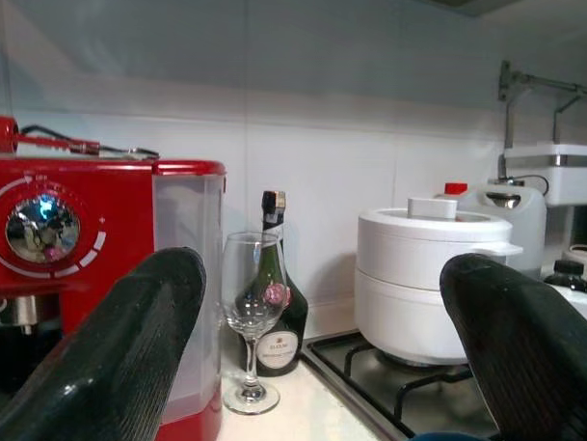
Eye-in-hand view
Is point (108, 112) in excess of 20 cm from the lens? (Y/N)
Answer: Y
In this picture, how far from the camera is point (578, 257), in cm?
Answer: 73.9 cm
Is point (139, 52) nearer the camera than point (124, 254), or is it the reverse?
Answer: point (124, 254)
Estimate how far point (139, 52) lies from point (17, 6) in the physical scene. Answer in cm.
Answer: 13.0 cm
